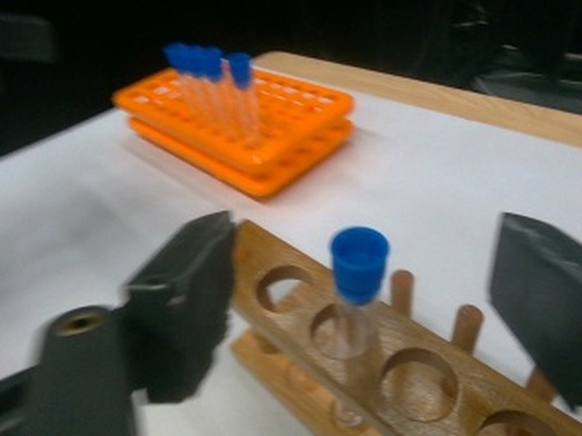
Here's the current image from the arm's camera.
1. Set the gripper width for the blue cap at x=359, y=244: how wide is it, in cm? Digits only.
1.3
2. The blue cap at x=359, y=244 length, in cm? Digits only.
2.2
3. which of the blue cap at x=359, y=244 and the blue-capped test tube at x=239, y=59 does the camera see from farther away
blue-capped test tube
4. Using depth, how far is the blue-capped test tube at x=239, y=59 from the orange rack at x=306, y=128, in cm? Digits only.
8.0
